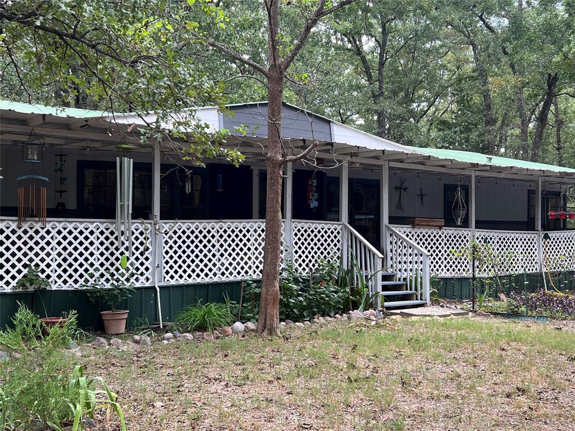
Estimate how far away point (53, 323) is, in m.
8.031
